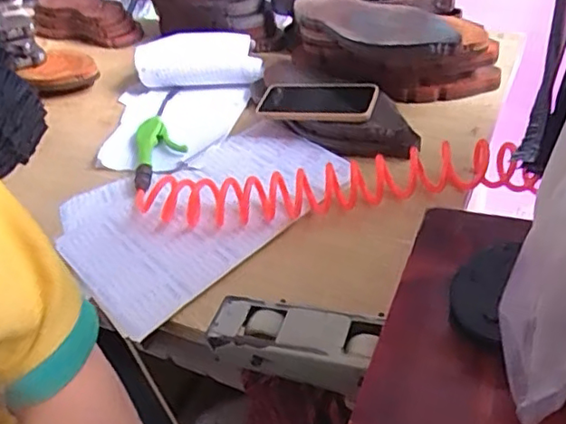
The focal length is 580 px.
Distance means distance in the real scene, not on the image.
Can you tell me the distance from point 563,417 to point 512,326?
0.180 m

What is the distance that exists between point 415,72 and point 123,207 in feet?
1.461

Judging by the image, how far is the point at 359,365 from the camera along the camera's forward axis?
0.480 metres

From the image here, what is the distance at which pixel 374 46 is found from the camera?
2.618 feet

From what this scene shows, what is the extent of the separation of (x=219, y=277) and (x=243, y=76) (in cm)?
41.2

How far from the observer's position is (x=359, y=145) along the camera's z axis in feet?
2.559

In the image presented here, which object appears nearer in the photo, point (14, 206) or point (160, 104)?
point (14, 206)

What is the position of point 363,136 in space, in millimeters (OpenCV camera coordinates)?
(107, -100, 773)

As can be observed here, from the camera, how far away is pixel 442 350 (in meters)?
0.453

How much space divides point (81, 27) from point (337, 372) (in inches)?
39.12

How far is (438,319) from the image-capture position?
0.475 metres

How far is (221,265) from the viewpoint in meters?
0.674

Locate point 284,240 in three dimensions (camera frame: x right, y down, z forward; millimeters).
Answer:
(2, 34, 691)

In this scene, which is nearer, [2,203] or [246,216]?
[2,203]

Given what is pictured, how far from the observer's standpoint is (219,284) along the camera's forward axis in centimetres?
66.4

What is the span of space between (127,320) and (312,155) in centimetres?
32.9

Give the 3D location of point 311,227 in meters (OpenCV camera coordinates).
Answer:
(0.035, 0.019, 0.704)

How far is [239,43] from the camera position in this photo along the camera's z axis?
39.82 inches

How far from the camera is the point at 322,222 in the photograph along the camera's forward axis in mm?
710

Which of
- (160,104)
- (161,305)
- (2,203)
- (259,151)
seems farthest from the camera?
(160,104)

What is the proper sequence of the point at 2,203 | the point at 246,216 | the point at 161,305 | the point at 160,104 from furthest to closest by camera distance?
the point at 160,104, the point at 246,216, the point at 161,305, the point at 2,203

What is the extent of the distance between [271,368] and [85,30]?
0.938 m

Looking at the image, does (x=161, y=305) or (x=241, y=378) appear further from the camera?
(x=241, y=378)
